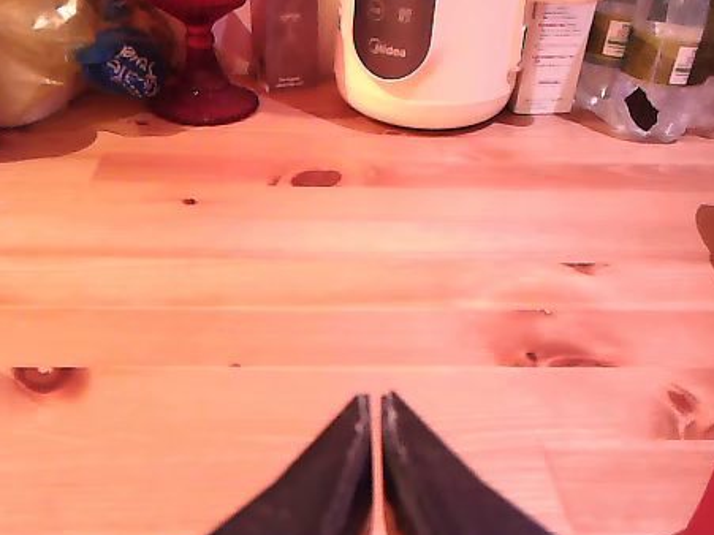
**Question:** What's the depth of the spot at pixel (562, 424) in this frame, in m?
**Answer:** 0.320

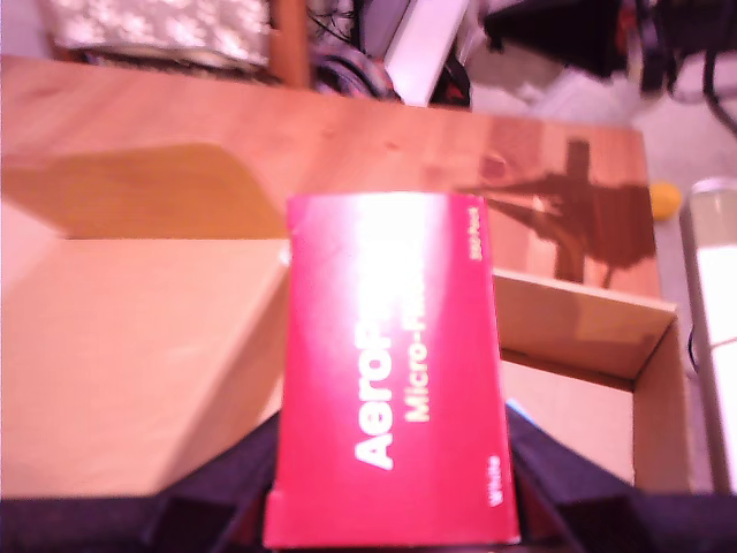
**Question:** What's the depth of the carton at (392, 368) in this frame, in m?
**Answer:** 0.083

